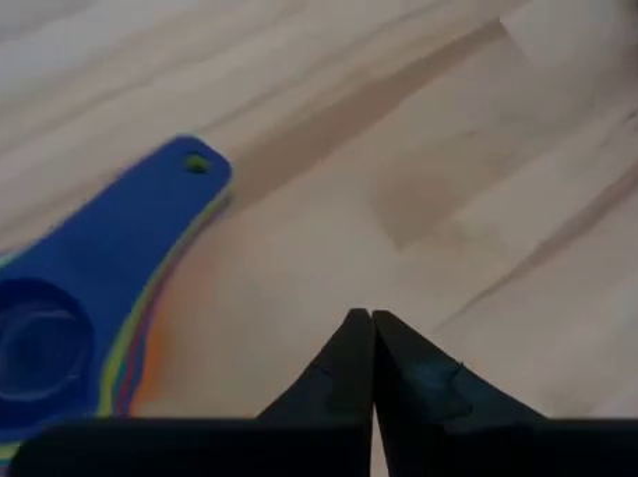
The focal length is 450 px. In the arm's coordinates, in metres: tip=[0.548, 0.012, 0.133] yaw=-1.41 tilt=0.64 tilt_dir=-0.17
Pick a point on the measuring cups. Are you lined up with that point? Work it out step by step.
Measuring cups: at (25, 354)
Spot straight below the gripper: (296, 354)
Gap right in the image ≈ -0.105 m
Gap up in the image ≈ -0.003 m
Image right, in the arm's axes = (cos(yaw), sin(yaw)) = (cos(-1.41), sin(-1.41)) = (0.160, -0.987)
Image up, in the arm's axes = (-sin(yaw), cos(yaw)) = (0.987, 0.160)
Move = gap right × image right + gap up × image up = -0.105 × (0.160, -0.987) + (-0.003) × (0.987, 0.160) = (-0.020, 0.103) m
Goal = tip + move = (0.548, 0.012) + (-0.020, 0.103) = (0.528, 0.115) m
Length of the move = √((-0.020)² + 0.103²) = 0.105 m
Lined up (within 0.02 m)? 0.105 ≥ 0.02, so no
